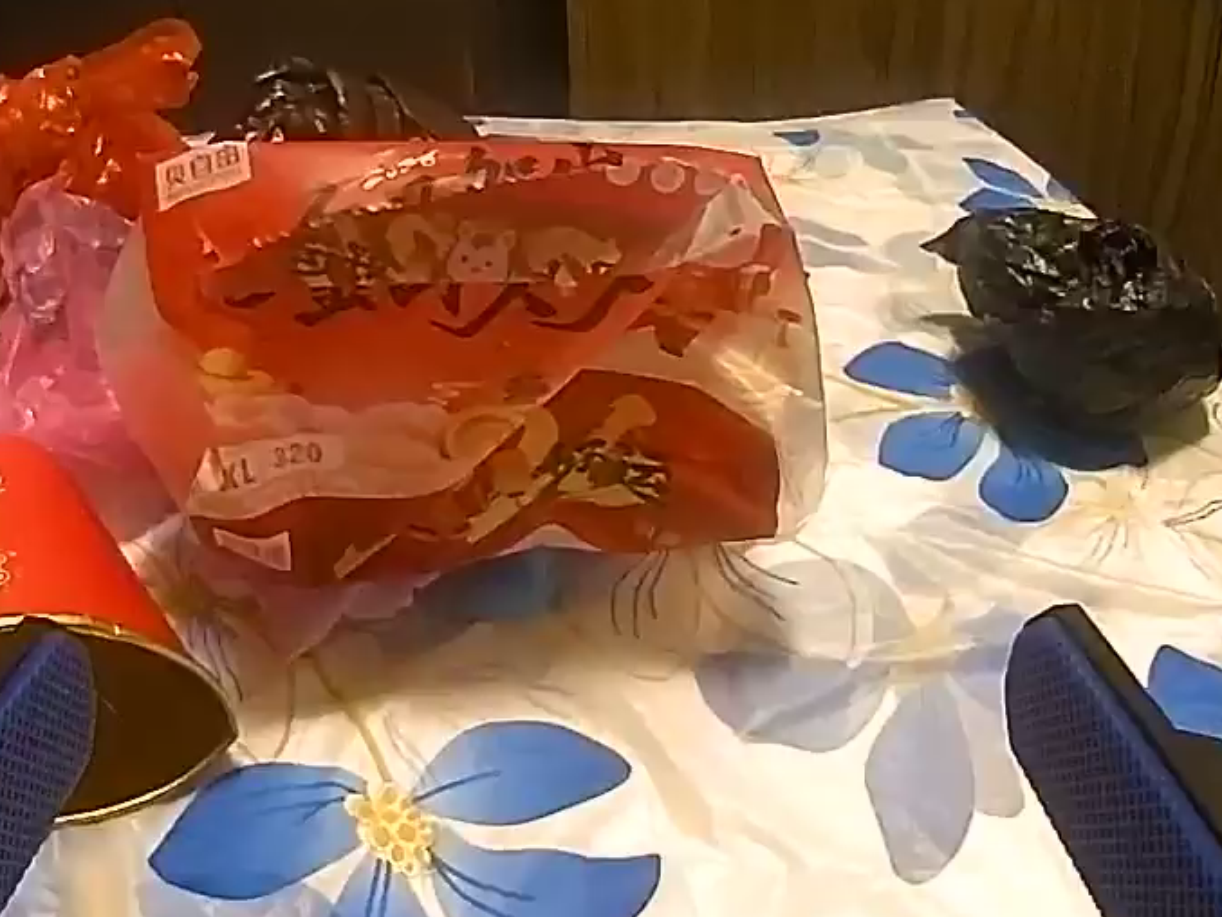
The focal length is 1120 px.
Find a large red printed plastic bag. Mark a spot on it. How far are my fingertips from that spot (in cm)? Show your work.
Where the fingertips would meet: pixel (542, 613), depth ≈ 13.1 cm
Large red printed plastic bag: pixel (499, 349), depth ≈ 21.9 cm
Ahead = object depth - fingertip depth = 21.9 - 13.1 = 8.8 cm
Right of the fingertips ≈ -0.9 cm
Down from the fingertips ≈ -3.0 cm
Straight-line distance = sqrt(ahead^2 + right^2 + down^2) = sqrt(8.8^2 + (-0.9)^2 + (-3.0)^2) = 9.3 cm
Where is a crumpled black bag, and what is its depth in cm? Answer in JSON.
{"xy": [1085, 322], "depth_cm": 30.4}
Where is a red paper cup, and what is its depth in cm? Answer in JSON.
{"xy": [11, 587], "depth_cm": 20.2}
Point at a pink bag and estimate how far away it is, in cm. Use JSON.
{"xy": [65, 295], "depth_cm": 29.1}
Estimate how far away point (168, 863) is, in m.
0.211
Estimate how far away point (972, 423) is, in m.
0.340
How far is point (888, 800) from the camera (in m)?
0.226
